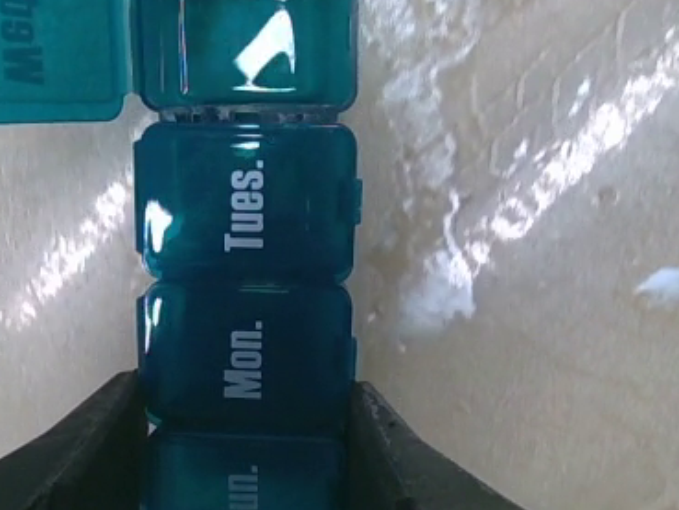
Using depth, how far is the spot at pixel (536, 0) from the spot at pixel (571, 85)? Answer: 18 millimetres
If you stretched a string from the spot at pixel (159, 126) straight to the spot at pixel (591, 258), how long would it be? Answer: 91 millimetres
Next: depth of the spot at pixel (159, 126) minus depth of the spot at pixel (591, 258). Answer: -27 millimetres
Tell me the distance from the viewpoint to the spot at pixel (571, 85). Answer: 146 millimetres
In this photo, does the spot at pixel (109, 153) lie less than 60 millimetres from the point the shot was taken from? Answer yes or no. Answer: no
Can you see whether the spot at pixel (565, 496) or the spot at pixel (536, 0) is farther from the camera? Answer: the spot at pixel (565, 496)
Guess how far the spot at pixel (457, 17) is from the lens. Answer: 143 millimetres
